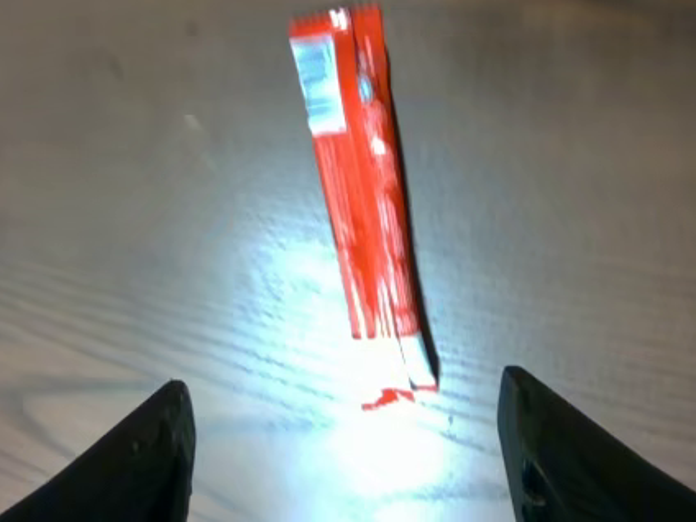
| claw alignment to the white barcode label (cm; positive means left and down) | [0.8, -4.9] |
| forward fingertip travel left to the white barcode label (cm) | 13.3 |
